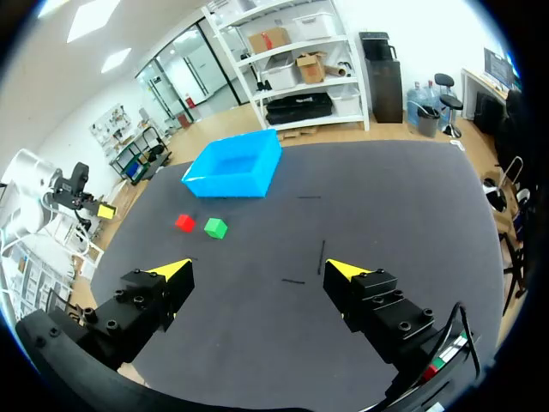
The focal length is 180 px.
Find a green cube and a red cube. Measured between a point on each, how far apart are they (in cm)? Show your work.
Green cube: pixel (216, 227), depth ~ 34.6 cm
Red cube: pixel (185, 223), depth ~ 40.1 cm
Difference in the image plane ~ 9.3 cm
Depth difference = 40.1 - 34.6 = 5.5 cm
Distance = sqrt(difference in the image plane**2 + depth difference**2) = sqrt(9.3**2 + 5.5**2) = 10.8 cm
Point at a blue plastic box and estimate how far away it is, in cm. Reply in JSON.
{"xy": [235, 166], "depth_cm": 51.4}
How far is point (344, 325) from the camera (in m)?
0.179
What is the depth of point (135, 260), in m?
0.417
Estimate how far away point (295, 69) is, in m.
1.339
